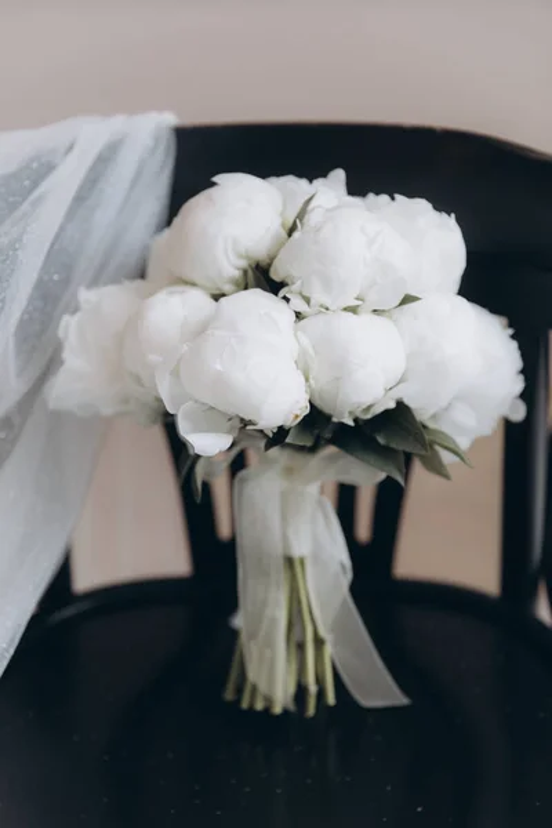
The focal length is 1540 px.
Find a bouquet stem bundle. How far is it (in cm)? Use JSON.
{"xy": [298, 654], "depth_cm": 106.1}
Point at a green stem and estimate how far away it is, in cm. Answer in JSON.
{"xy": [307, 636], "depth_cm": 103.0}
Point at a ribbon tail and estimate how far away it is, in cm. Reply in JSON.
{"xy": [261, 578], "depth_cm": 102.3}
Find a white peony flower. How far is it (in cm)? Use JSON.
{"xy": [246, 365], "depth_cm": 86.2}
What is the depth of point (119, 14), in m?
1.228
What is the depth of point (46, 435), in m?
1.055
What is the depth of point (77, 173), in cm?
101.4
